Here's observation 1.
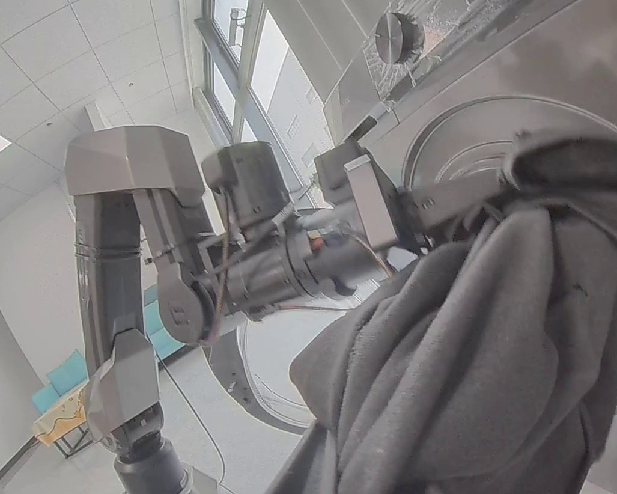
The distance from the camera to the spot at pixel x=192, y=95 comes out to 3.69 m.
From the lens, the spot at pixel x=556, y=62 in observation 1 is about 0.17 m away.
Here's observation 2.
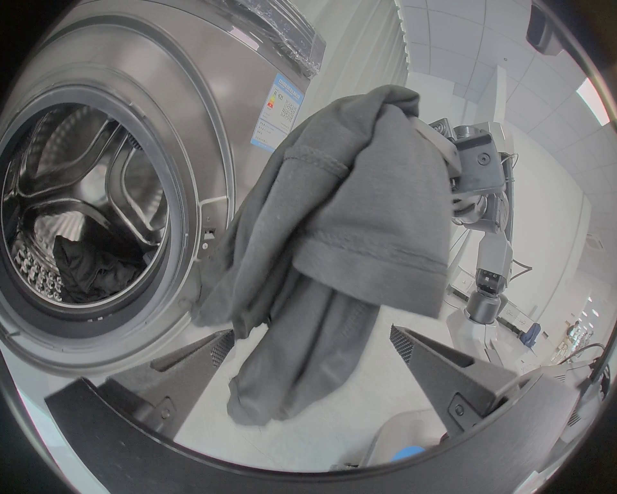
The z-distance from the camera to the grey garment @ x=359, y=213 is 0.06 m.
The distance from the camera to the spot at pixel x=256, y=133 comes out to 0.19 m.
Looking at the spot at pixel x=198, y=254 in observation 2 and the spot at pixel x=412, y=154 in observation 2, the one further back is the spot at pixel x=198, y=254 in observation 2.
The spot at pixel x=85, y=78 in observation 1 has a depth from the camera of 2.45 m.
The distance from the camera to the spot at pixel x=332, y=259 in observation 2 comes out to 0.06 m.
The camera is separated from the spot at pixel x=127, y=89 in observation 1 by 2.94 m.
